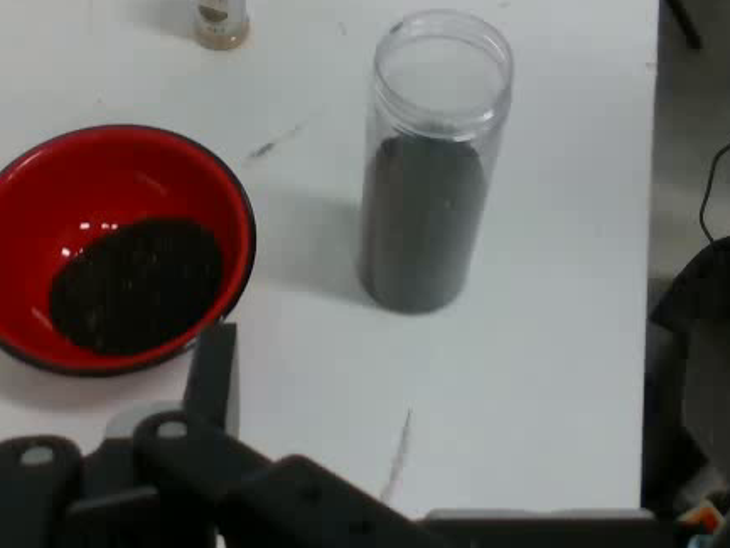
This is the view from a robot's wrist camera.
depth of point (557, 378) (centimetres) = 56.2
est. distance point (604, 90) to the red bowl at (107, 245) (centimetres) = 32.8
further back: the red bowl at (107, 245) or point (375, 9) = point (375, 9)
farther from viewpoint point (604, 90) vs point (32, 199) = point (604, 90)
shallower of point (4, 338) and point (292, 235) = point (4, 338)
point (601, 365) z distance from camera (centimetres) = 56.7
